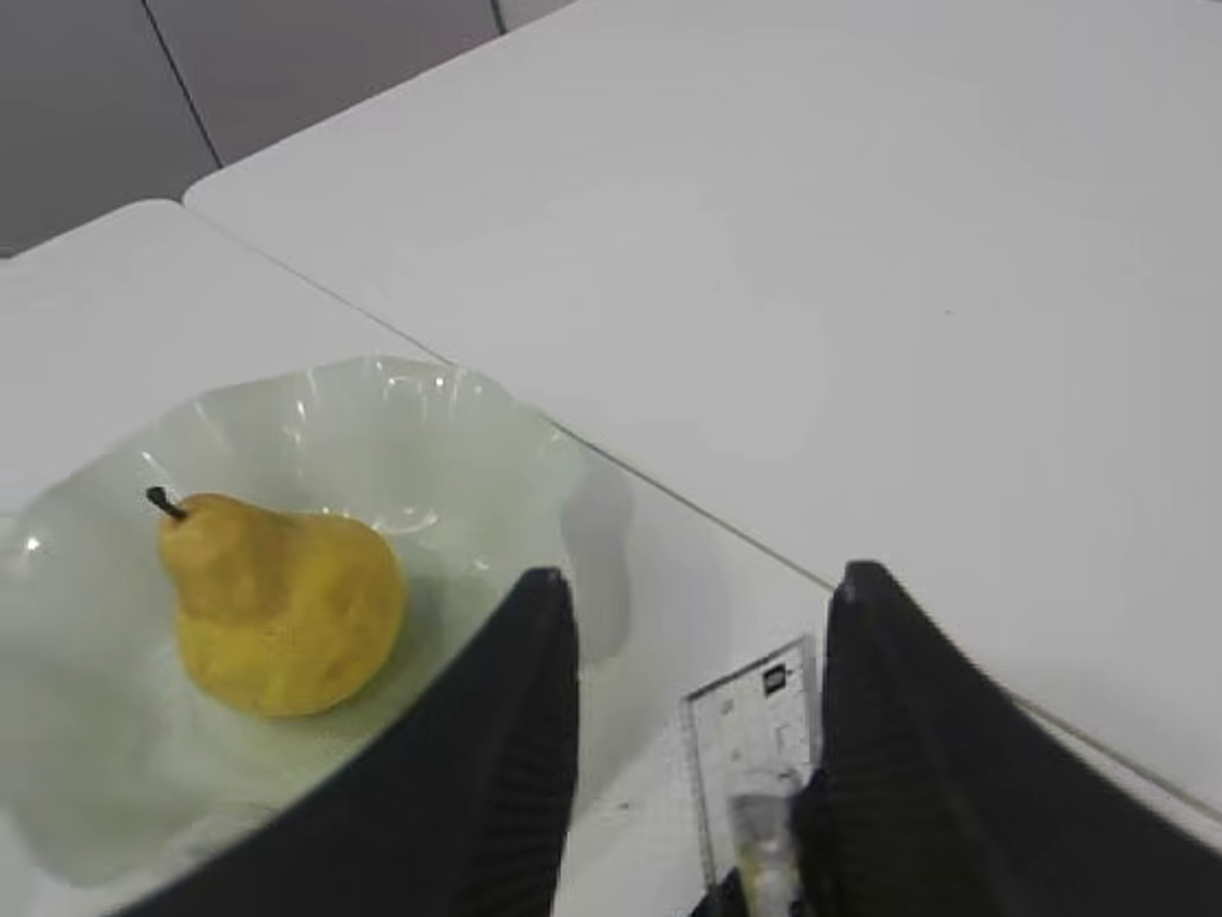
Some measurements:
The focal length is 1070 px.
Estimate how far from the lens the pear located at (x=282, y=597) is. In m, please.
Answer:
The depth is 0.356 meters.
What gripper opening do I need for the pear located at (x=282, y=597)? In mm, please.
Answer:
The pear located at (x=282, y=597): about 73 millimeters.
